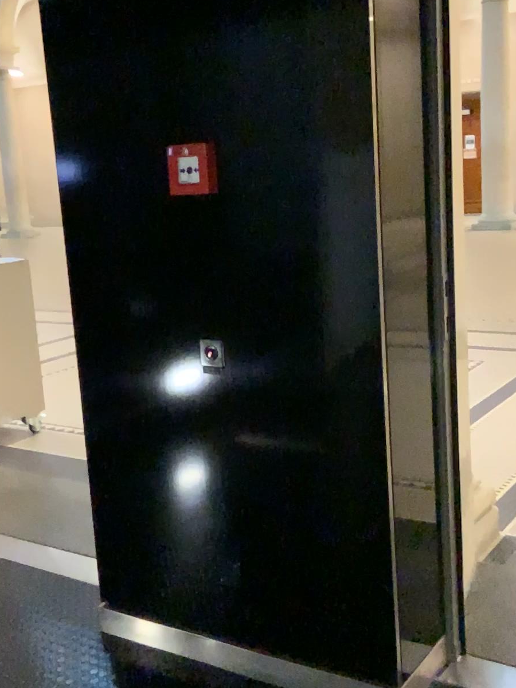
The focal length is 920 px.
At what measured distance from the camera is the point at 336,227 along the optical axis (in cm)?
225

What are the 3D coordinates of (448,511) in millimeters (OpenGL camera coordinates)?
(596, -525, -2893)

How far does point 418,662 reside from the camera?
257 centimetres

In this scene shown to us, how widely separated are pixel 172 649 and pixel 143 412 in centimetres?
73

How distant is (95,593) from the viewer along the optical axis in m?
3.18

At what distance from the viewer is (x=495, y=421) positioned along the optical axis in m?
4.83

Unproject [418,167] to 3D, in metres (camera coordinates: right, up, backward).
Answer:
(0.42, 0.46, -2.37)

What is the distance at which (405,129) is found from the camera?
7.58 feet

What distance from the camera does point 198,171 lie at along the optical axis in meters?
2.43

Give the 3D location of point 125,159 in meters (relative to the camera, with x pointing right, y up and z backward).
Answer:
(-0.37, 0.52, -2.57)

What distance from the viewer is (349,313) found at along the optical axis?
229 cm

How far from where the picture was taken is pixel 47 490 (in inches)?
171

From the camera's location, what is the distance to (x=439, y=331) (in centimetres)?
276

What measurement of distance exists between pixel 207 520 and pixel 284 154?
1.09 m
